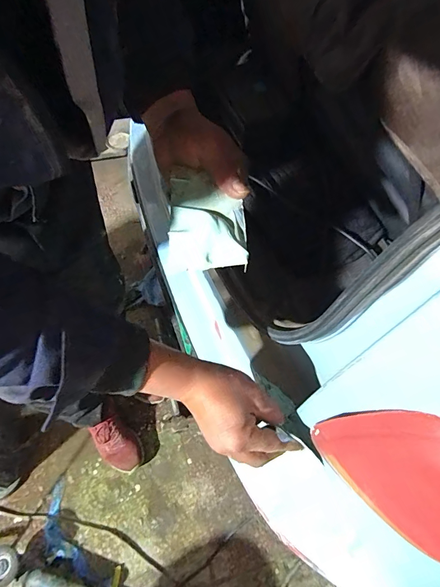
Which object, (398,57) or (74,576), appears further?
(74,576)

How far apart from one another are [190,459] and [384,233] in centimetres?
82.8

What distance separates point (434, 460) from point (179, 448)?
92.8cm

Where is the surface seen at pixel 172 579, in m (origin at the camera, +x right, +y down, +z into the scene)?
(-0.124, 0.741, 0.917)

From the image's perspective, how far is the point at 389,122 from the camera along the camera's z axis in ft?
1.441

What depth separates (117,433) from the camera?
3.349 feet

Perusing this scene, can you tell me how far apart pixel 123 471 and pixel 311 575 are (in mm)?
575

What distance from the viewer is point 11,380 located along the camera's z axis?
1.014ft

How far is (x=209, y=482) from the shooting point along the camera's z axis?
1.032 m

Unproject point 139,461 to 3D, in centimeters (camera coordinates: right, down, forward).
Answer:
(-23.3, 48.3, 102.1)

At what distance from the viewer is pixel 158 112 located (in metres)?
0.394

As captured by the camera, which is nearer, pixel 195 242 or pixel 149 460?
pixel 195 242

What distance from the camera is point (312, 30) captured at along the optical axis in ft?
1.725

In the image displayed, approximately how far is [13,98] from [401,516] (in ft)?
1.455

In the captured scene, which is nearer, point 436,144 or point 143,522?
point 436,144

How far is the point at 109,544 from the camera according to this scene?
3.133ft

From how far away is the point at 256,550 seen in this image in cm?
95.0

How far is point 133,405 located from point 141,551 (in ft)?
1.271

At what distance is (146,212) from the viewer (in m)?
0.838

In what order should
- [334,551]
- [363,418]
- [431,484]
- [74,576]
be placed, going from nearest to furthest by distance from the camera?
[431,484], [363,418], [334,551], [74,576]

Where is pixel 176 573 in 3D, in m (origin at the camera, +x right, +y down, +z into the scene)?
(-0.115, 0.730, 0.924)

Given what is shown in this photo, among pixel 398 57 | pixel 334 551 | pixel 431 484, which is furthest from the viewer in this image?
pixel 334 551

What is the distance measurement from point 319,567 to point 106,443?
0.660m
